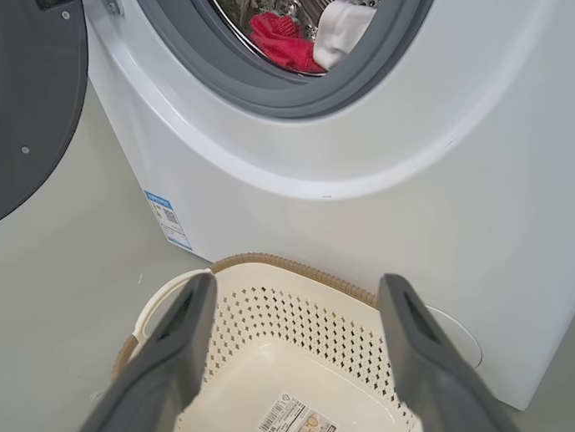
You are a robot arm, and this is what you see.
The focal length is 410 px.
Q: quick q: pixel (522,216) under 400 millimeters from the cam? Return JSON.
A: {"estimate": true}
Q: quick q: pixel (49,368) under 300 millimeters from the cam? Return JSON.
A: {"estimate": false}
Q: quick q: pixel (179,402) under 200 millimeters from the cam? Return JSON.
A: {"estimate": true}
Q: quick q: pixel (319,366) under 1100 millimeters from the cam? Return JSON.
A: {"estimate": true}
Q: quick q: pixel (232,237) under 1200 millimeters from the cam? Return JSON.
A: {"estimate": true}
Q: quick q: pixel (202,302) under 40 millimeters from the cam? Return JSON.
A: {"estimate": false}
